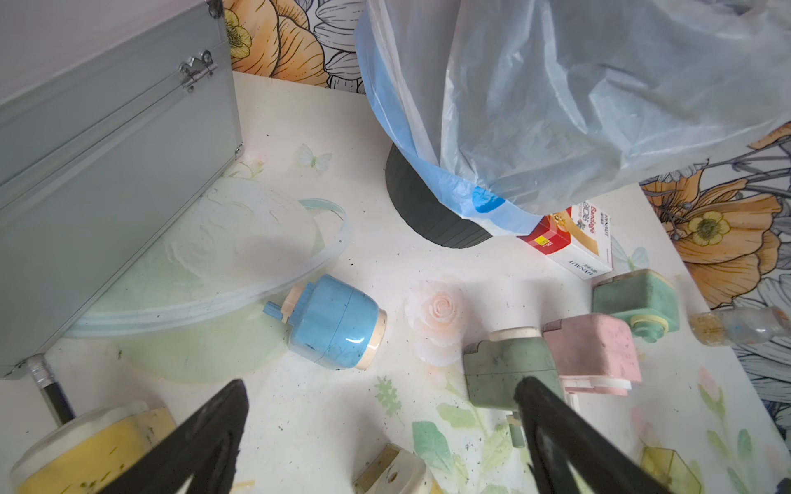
- the blue pencil sharpener horizontal side vs hand: left
- the blue pencil sharpener distance to camera (centimeters): 20.8
